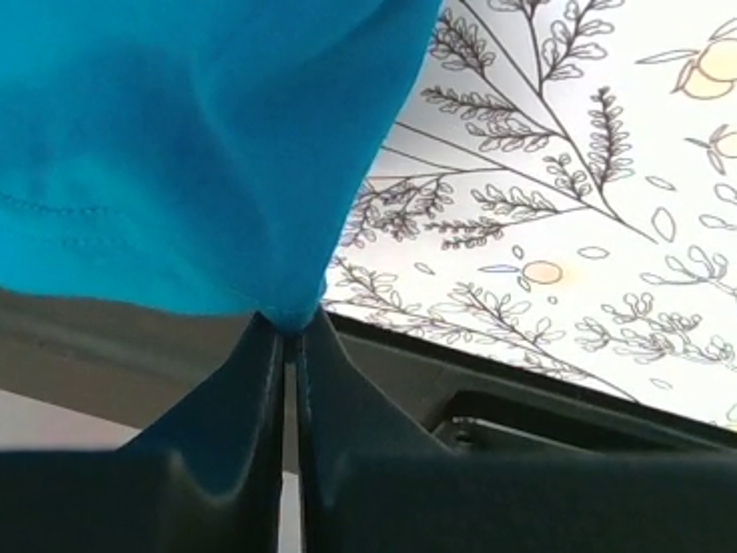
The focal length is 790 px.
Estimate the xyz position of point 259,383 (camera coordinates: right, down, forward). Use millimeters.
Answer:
(-14, 13, 100)

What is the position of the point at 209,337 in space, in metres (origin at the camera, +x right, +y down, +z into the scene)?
(-0.050, 0.019, 0.247)

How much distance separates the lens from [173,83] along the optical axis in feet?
0.46

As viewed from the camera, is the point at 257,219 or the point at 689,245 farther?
the point at 689,245

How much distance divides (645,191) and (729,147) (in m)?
0.02

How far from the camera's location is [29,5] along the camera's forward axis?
5.20 inches

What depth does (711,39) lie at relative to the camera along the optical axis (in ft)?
0.43

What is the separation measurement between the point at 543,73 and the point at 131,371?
0.639 ft

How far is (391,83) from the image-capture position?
0.425ft

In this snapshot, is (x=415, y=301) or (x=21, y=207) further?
(x=415, y=301)

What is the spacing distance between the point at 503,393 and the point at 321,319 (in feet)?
0.41

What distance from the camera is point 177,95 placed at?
140 mm

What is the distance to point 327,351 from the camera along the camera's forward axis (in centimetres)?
11.4

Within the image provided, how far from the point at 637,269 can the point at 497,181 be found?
0.04m

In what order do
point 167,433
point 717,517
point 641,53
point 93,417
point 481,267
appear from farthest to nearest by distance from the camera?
point 93,417
point 481,267
point 641,53
point 167,433
point 717,517

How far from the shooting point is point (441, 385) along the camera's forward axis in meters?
0.25

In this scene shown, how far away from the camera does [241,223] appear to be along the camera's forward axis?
146 millimetres

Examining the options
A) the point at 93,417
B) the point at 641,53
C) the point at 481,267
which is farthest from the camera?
the point at 93,417

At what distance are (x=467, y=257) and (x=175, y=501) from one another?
155mm

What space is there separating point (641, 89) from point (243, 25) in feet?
0.23

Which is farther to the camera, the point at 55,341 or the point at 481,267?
the point at 55,341

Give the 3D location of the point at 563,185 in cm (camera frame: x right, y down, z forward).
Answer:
(4.0, -1.9, 16.4)

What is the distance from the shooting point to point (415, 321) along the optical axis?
0.22 meters
